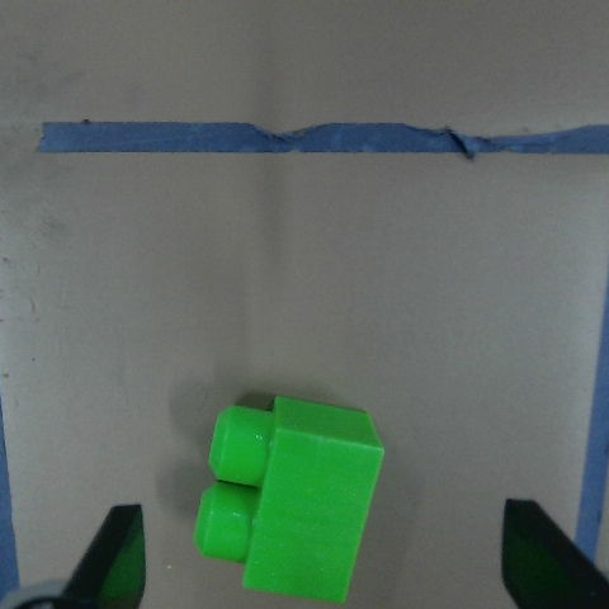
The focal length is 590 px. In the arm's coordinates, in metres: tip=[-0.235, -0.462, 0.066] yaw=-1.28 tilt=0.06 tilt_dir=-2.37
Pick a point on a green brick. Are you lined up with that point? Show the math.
Green brick: at (294, 466)
Where the gripper would land: (309, 457)
Gap right in the image ≈ -0.005 m
Gap up in the image ≈ -0.003 m
Image right, in the arm's axes = (cos(yaw), sin(yaw)) = (cos(-1.28), sin(-1.28)) = (0.287, -0.958)
Image up, in the arm's axes = (-sin(yaw), cos(yaw)) = (0.958, 0.287)
Move = gap right · image right + gap up · image up = -0.005 · (0.287, -0.958) + (-0.003) · (0.958, 0.287) = (-0.004, 0.004) m
Target = tip + move = (-0.235, -0.462) + (-0.004, 0.004) = (-0.239, -0.458) m
Distance to move = √((-0.004)² + 0.004²) = 0.006 m
Lined up (within 0.02 m)? 0.006 < 0.02, so yes
